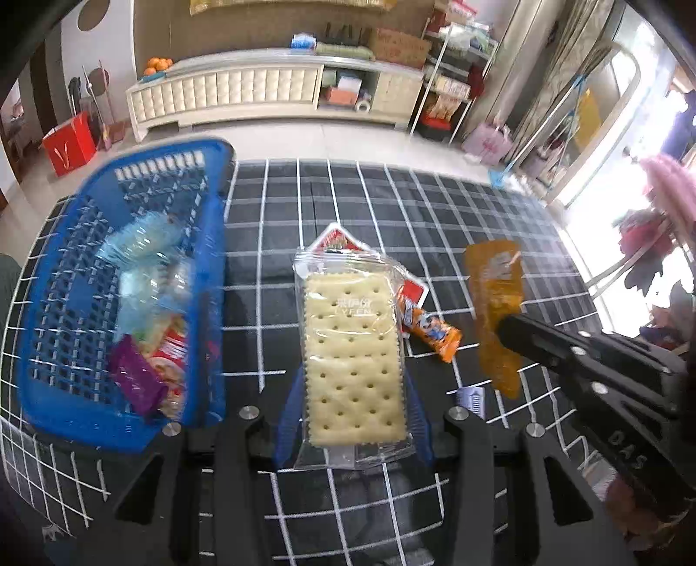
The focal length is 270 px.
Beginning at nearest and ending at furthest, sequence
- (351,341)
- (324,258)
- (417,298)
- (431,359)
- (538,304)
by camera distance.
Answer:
(351,341), (324,258), (431,359), (417,298), (538,304)

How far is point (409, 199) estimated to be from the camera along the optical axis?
1.330 feet

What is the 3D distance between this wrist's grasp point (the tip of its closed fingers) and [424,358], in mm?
168

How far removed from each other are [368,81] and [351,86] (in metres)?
0.118

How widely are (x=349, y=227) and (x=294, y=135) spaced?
1183mm

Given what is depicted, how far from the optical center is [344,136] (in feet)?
4.234

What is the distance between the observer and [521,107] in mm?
1239

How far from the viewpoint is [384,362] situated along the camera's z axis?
11.1 cm

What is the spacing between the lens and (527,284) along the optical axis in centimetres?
36.9

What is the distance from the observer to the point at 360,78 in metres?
1.175

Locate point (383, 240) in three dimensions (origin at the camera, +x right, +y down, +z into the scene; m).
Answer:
(0.041, -0.068, 0.348)

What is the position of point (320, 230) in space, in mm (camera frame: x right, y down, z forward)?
(-42, -79, 335)

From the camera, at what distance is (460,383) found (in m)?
0.266

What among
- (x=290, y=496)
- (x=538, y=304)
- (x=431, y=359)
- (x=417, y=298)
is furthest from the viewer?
(x=538, y=304)

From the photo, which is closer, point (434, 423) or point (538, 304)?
point (434, 423)

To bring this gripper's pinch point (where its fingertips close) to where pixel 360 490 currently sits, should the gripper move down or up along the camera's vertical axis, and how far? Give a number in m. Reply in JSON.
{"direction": "down", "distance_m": 0.147}

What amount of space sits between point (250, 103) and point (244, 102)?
40mm

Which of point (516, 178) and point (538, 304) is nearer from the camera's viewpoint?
point (538, 304)

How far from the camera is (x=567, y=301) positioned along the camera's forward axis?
376 millimetres

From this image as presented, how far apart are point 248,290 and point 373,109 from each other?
1542 mm

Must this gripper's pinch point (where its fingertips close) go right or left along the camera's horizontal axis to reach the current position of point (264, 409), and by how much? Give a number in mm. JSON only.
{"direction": "left", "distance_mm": 28}

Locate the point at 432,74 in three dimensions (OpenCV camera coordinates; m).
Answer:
(0.456, -1.248, 1.101)

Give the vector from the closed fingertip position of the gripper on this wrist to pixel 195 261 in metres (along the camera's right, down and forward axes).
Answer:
(-0.092, -0.053, 0.007)

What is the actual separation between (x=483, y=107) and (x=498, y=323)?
1.828m

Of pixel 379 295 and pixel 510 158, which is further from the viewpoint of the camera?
pixel 510 158

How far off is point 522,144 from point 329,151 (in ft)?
4.426

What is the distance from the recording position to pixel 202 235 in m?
0.147
